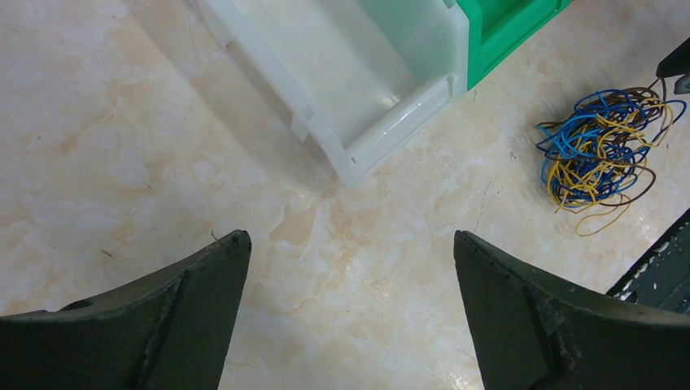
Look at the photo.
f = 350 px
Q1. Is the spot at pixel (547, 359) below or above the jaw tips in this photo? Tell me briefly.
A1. The spot at pixel (547, 359) appears below the jaw tips in the photo.

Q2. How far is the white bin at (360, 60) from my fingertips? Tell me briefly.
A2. About 18.3 centimeters from the white bin.

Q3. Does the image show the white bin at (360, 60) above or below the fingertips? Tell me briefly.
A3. The white bin at (360, 60) appears above the fingertips in the image.

